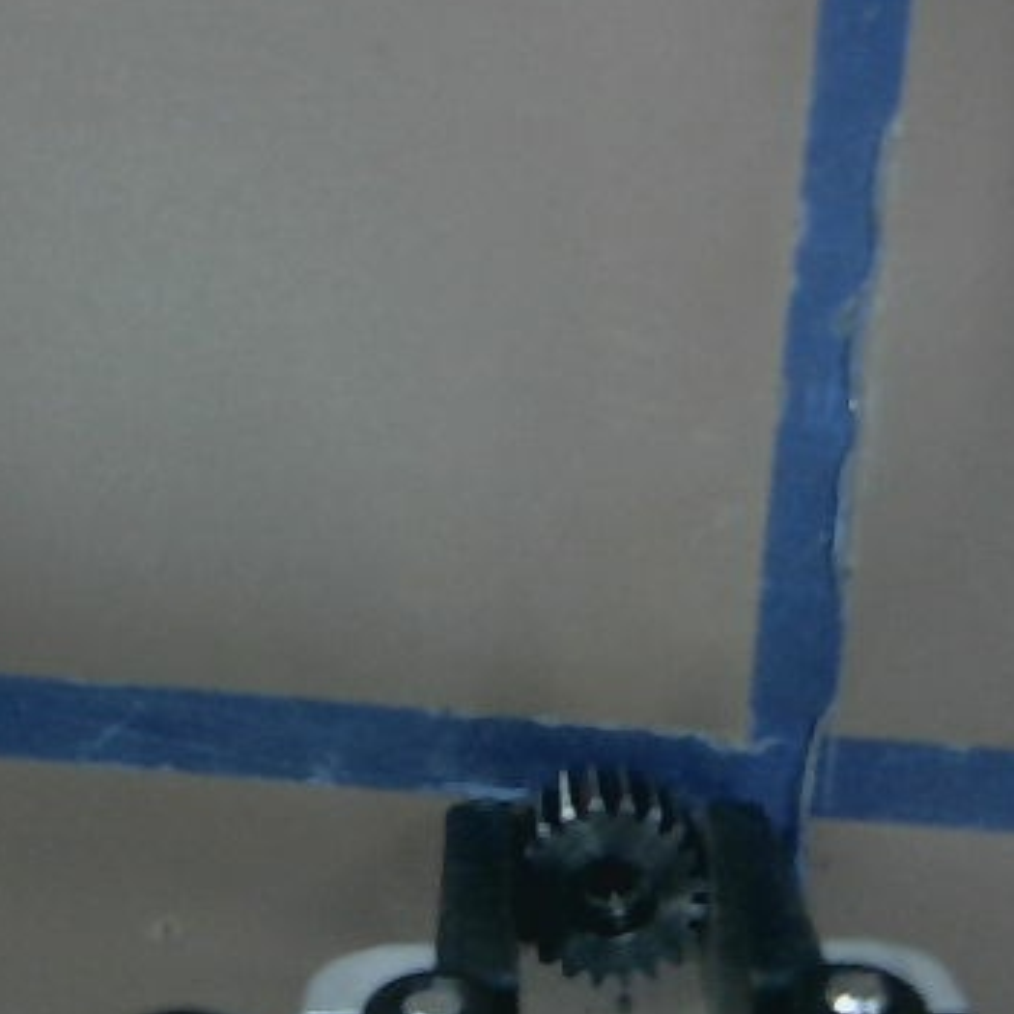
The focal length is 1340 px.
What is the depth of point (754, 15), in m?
0.146
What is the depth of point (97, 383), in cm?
15.1
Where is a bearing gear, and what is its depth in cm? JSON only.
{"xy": [612, 861], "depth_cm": 14.6}
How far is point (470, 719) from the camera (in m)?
0.154
